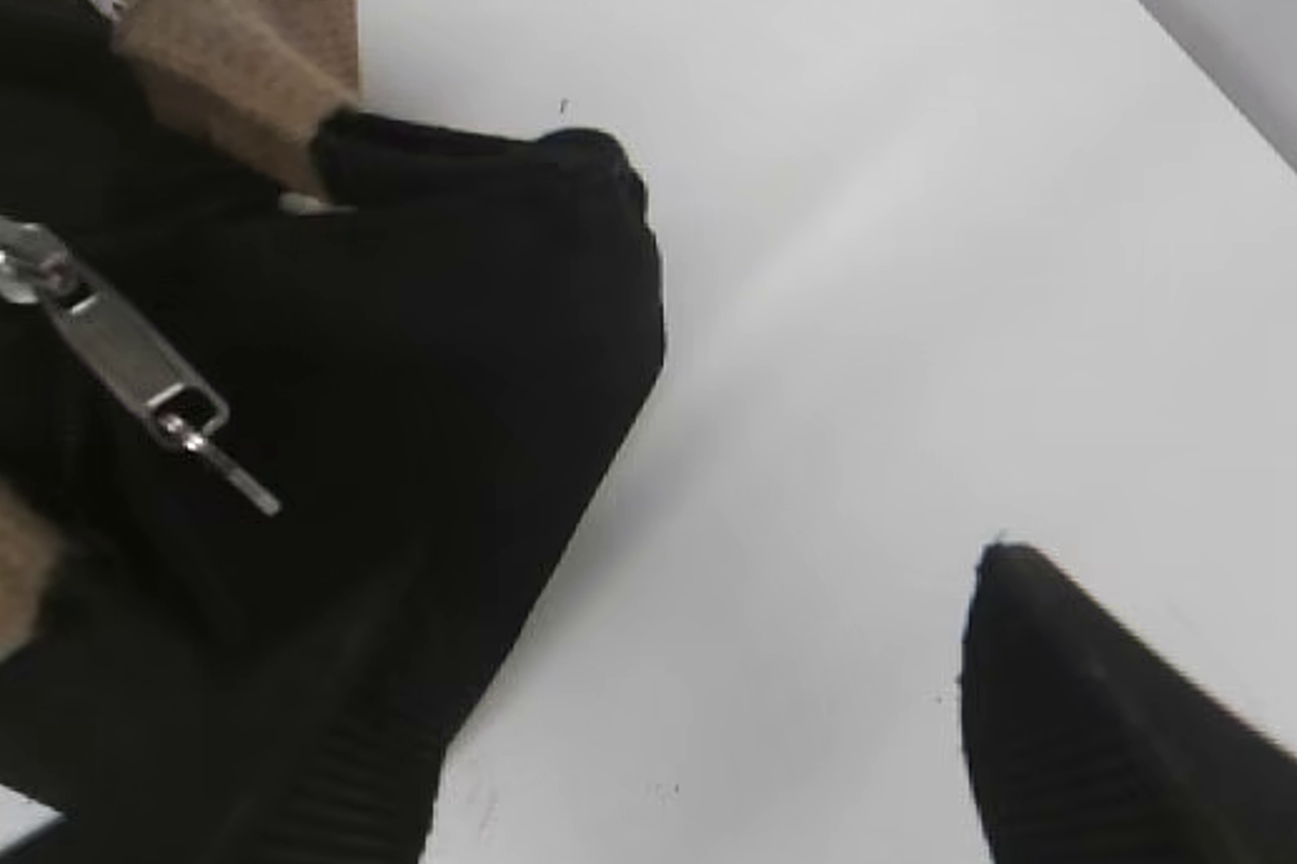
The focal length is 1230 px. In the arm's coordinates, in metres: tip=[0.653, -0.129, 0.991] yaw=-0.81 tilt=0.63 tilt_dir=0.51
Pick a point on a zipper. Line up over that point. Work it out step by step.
Zipper: at (13, 256)
Spot straight below the gripper: (560, 634)
Offset right in the image: about -0.075 m
Offset up in the image: about 0.045 m
Image right, in the arm's axes = (cos(yaw), sin(yaw)) = (cos(-0.81), sin(-0.81)) = (0.689, -0.724)
Image up, in the arm's axes = (-sin(yaw), cos(yaw)) = (0.724, 0.689)
Move = offset right * image right + offset up * image up = -0.075 * (0.689, -0.724) + 0.045 * (0.724, 0.689) = (-0.019, 0.085) m
New position = tip + move = (0.653, -0.129) + (-0.019, 0.085) = (0.634, -0.044) m
Distance to move = sqrt((-0.019)^2 + 0.085^2) = 0.087 m
Lined up before the move (within 0.02 m)? 0.087 >= 0.02, so no
